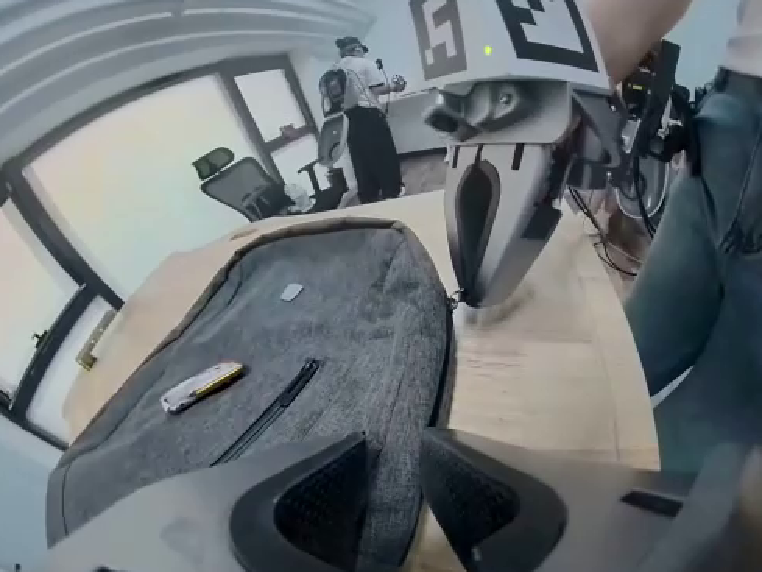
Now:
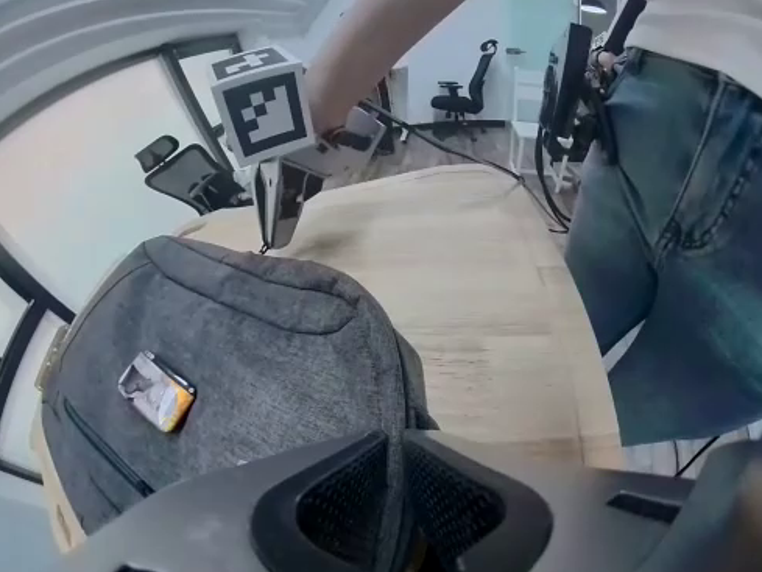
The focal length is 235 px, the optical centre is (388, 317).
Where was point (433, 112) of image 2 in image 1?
hidden
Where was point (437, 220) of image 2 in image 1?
hidden
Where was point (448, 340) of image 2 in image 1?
[486, 342]
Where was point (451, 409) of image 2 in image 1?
[483, 411]
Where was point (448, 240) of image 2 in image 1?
hidden
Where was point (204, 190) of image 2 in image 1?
[256, 201]
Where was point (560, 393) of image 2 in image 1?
[598, 403]
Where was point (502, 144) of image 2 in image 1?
hidden
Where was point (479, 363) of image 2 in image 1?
[516, 368]
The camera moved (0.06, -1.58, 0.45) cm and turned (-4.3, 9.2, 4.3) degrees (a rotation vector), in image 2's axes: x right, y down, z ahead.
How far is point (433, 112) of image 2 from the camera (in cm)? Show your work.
Match in image 1: hidden, so can't triangulate
Depth ≈ 245.5 cm
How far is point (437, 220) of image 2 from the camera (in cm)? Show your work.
Match in image 1: hidden, so can't triangulate
Depth ≈ 26.6 cm
